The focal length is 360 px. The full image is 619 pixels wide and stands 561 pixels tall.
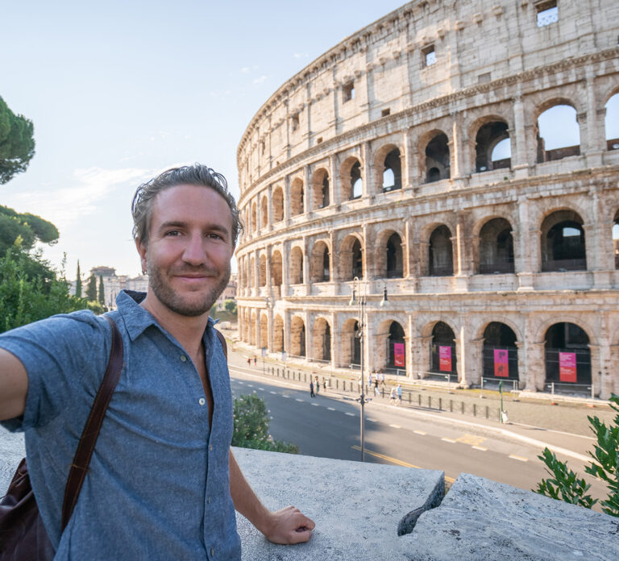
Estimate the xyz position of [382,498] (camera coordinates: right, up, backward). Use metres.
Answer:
(0.55, -1.64, -2.72)

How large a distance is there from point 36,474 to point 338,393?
2019 cm

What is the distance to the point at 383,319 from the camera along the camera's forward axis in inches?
851

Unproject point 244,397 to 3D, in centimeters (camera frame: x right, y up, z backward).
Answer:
(-207, -374, -1156)

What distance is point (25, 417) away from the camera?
3.16ft

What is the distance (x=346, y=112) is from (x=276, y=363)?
18748mm

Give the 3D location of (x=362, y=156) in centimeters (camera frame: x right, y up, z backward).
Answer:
(334, 782, -2291)

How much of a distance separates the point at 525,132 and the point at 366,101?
9.55 meters

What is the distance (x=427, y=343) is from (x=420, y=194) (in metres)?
8.52

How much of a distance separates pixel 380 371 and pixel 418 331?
350 centimetres

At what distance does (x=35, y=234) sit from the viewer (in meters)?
22.9

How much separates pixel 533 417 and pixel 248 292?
24650 millimetres

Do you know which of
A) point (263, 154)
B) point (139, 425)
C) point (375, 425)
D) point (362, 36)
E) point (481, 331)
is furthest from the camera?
point (263, 154)

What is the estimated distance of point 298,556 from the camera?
2.03m

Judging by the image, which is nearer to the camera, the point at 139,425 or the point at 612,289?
the point at 139,425

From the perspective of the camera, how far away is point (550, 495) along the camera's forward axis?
394 cm

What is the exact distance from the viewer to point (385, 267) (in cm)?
2261

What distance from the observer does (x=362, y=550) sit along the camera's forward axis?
2105 millimetres

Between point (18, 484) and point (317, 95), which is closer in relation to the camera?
point (18, 484)

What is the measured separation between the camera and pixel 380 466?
329cm

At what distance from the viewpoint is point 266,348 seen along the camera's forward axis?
99.5 feet

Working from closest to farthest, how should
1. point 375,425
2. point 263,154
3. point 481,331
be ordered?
point 375,425 < point 481,331 < point 263,154

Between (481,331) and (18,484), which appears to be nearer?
(18,484)
